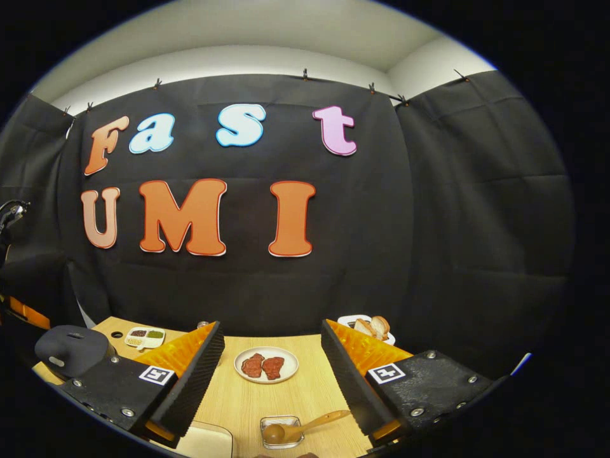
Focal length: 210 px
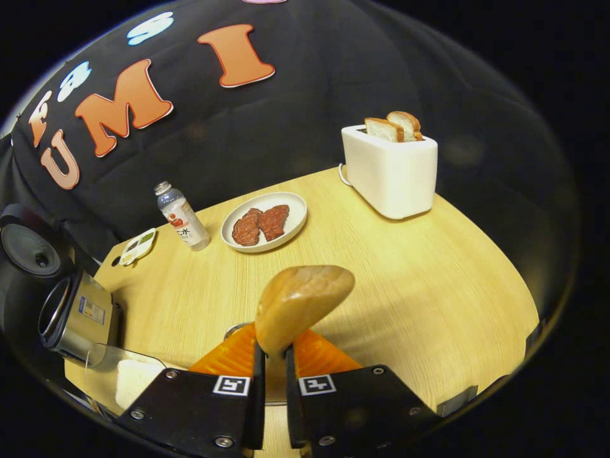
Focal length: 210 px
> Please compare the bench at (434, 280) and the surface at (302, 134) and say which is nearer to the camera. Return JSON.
{"result": "bench at (434, 280)"}
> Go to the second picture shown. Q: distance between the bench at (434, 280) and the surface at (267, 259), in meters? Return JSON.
{"result_m": 0.285}
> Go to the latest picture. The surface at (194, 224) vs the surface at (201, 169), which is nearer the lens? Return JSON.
{"result": "surface at (194, 224)"}
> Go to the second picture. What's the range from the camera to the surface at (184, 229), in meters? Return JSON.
{"result_m": 0.386}
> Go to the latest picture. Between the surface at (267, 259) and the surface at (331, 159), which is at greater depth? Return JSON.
{"result": "surface at (331, 159)"}
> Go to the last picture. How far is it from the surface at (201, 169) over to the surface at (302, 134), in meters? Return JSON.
{"result_m": 0.333}
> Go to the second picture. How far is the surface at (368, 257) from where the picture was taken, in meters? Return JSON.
{"result_m": 0.310}
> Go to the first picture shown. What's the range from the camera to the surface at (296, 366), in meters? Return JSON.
{"result_m": 0.479}
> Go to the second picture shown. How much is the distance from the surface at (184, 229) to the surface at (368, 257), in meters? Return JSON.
{"result_m": 0.374}
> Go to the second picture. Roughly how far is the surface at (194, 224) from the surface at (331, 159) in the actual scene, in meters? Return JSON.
{"result_m": 0.459}
